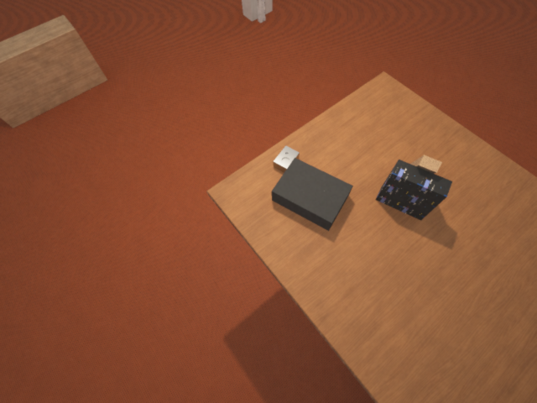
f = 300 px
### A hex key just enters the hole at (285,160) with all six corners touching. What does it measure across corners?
24mm

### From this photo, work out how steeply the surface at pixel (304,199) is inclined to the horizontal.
0°

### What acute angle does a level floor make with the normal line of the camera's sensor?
64°

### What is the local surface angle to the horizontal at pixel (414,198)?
90°

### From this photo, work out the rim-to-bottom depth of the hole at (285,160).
3mm

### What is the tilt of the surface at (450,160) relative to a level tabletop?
0°

